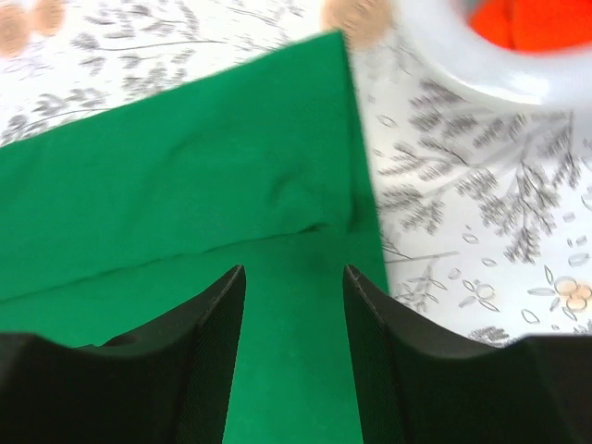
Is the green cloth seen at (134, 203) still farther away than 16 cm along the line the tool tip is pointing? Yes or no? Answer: No
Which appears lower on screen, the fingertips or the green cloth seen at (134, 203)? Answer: In the photo, the fingertips appear lower than the green cloth seen at (134, 203).
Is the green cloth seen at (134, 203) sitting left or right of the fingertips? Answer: Easy: left.
